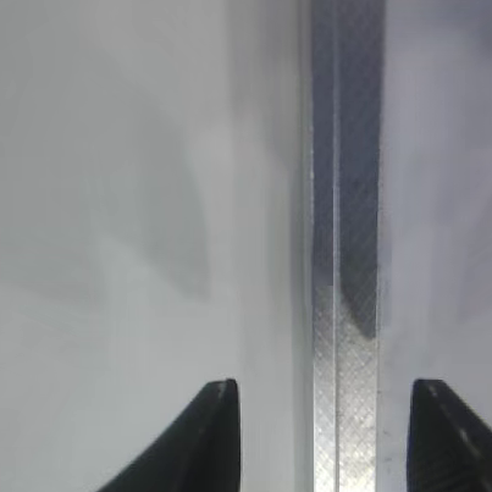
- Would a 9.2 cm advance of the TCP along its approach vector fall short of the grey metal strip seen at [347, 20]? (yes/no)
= No.
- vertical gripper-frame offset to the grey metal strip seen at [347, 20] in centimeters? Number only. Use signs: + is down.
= -7.6
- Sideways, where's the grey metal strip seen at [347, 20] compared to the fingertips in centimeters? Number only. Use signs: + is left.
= -0.5
